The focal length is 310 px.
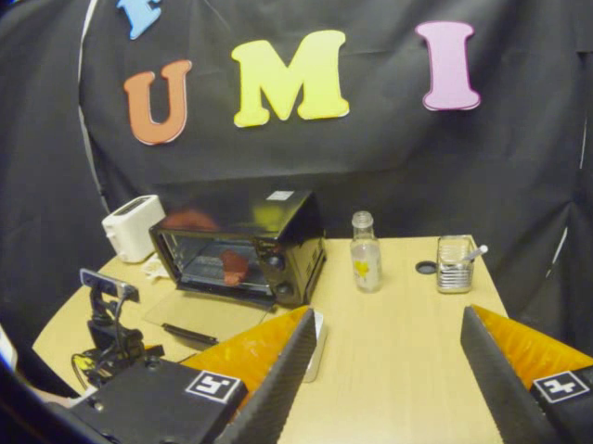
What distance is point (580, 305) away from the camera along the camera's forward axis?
56.7 centimetres

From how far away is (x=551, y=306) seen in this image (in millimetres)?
740

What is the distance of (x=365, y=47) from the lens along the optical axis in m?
0.664

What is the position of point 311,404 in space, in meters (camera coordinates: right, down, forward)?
(-0.003, 0.307, 0.364)

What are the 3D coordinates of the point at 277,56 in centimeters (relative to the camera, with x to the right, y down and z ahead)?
(-9.0, -54.1, 74.9)

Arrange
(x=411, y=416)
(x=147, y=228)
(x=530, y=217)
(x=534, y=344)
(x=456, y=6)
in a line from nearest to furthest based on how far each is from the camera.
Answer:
(x=534, y=344), (x=411, y=416), (x=456, y=6), (x=530, y=217), (x=147, y=228)

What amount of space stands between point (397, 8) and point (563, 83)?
0.546m

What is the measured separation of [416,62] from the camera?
625 millimetres

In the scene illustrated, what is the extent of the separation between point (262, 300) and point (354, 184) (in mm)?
462

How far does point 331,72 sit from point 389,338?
2.464 feet

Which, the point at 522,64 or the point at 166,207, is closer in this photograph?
the point at 522,64

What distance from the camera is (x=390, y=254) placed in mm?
702

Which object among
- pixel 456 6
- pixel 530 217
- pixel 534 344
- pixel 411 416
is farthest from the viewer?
pixel 530 217

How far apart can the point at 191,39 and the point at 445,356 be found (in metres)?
1.154

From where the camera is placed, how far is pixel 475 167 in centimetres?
69.7

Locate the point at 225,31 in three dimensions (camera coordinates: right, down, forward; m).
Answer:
(-0.280, -0.656, 0.745)

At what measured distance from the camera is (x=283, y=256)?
509 millimetres

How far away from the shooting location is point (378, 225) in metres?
0.867

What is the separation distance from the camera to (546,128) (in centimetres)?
56.4

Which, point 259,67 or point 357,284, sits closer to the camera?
point 357,284

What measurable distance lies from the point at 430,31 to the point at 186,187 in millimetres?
925

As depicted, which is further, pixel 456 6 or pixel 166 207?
pixel 166 207

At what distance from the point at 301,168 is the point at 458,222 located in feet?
1.674
